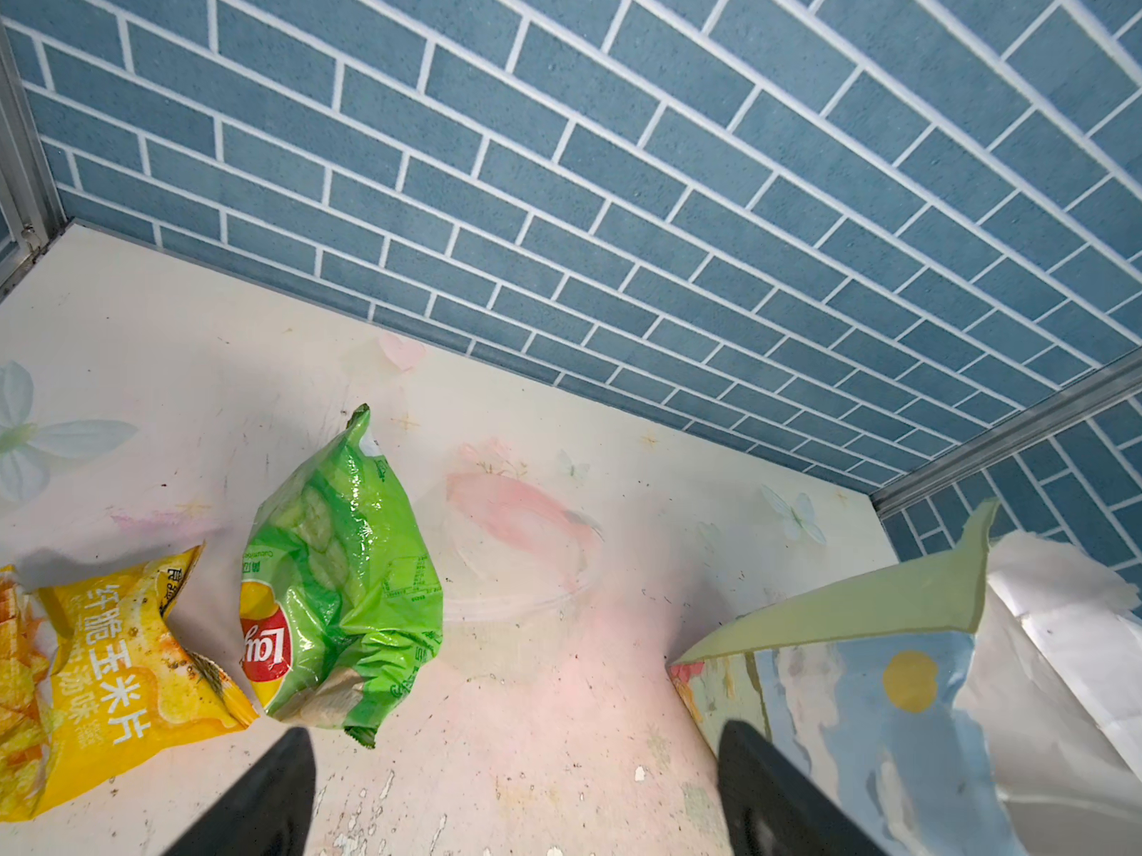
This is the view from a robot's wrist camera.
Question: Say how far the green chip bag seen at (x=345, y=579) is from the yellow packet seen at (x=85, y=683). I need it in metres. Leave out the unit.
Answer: 0.138

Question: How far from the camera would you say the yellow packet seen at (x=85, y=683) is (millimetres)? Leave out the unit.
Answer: 250

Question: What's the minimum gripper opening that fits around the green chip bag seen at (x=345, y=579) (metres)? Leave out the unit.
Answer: 0.120

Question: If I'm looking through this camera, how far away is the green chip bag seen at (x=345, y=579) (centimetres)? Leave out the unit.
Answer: 27.3

